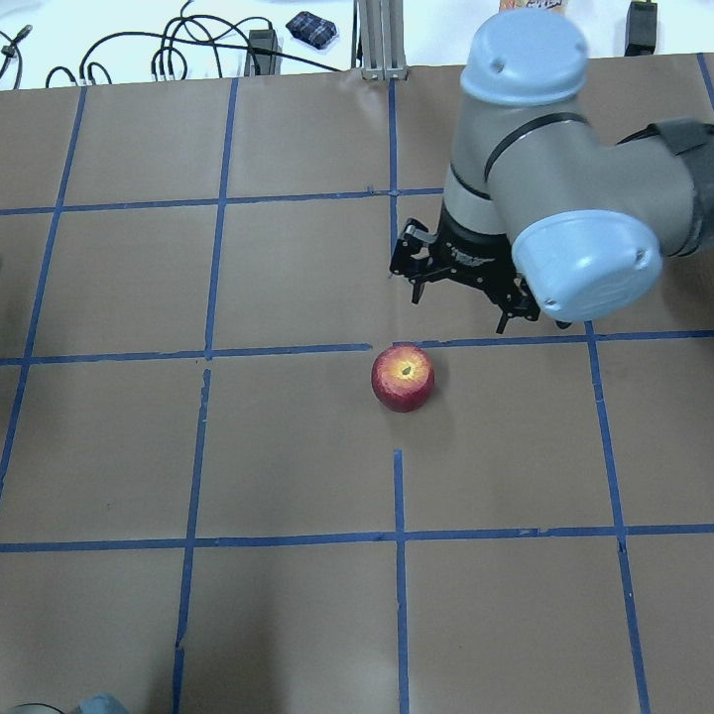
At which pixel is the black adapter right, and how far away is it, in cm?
(641, 39), 115.2 cm
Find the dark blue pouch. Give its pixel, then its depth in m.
(319, 33), 1.204 m
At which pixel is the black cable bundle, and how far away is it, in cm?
(211, 33), 121.9 cm
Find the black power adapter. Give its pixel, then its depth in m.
(255, 63), 1.160 m
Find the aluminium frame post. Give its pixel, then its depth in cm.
(381, 22), 97.2 cm
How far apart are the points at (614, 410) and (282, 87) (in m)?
0.695
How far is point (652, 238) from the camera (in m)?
0.404
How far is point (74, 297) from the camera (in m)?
0.940
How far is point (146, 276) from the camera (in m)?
0.949
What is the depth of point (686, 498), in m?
0.783
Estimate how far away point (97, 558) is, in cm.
79.5
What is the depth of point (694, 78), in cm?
103.5
